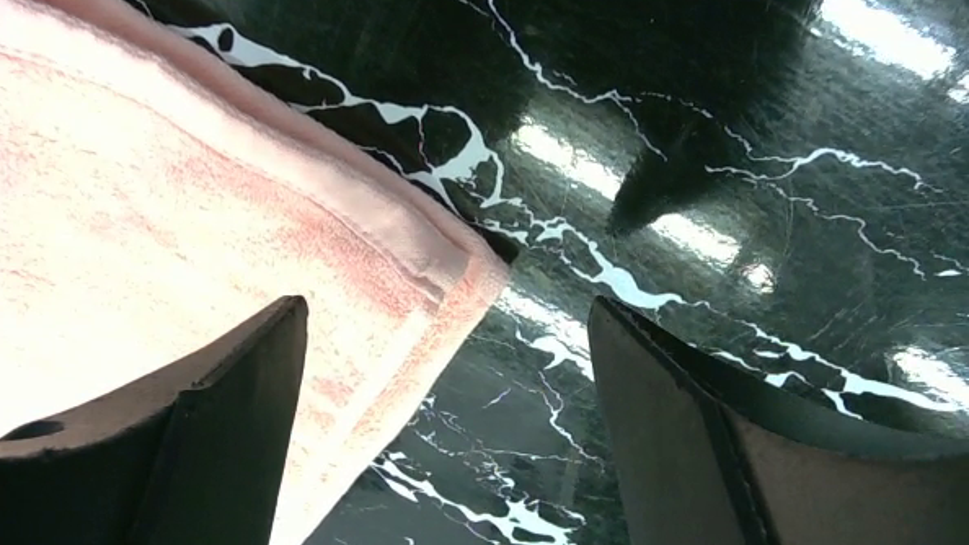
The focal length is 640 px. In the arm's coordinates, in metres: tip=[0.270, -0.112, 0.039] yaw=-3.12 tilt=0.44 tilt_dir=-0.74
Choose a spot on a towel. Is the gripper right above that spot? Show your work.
Towel: at (129, 198)
Spot straight below the gripper: (475, 257)
Error right in the picture ≈ -0.107 m
Error up in the picture ≈ 0.002 m
Picture right, in the arm's axes = (cos(yaw), sin(yaw)) = (cos(-3.12), sin(-3.12)) = (-1.000, -0.022)
Picture up, in the arm's axes = (-sin(yaw), cos(yaw)) = (0.022, -1.000)
Move = error right × picture right + error up × picture up = -0.107 × (-1.000, -0.022) + 0.002 × (0.022, -1.000) = (0.107, 0.000) m
Target = tip + move = (0.270, -0.112) + (0.107, 0.000) = (0.377, -0.112) m
Length of the move = √(0.107² + 0.000²) = 0.107 m
Lined up (within 0.02 m)? 0.107 ≥ 0.02, so no
